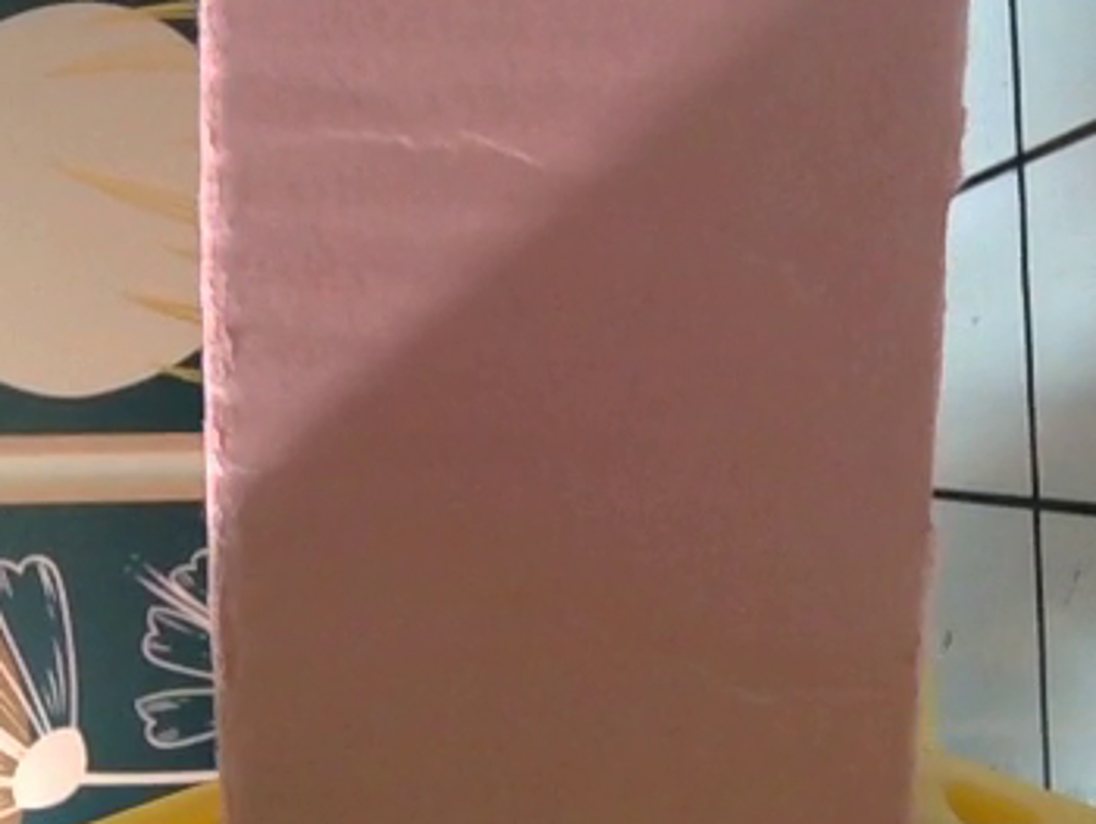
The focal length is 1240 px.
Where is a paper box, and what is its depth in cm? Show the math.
Pixel: (577, 484)
Edges: (211, 471), (931, 471)
Size in the image = 931 - 211 = 720 px
True size: about 4.1 cm
Distance from the camera = focal length * true size / size in the image = 1240 * 4.1 / 720 = 7.1 cm
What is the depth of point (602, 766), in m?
0.073
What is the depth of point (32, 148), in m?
0.799
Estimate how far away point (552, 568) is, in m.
0.071
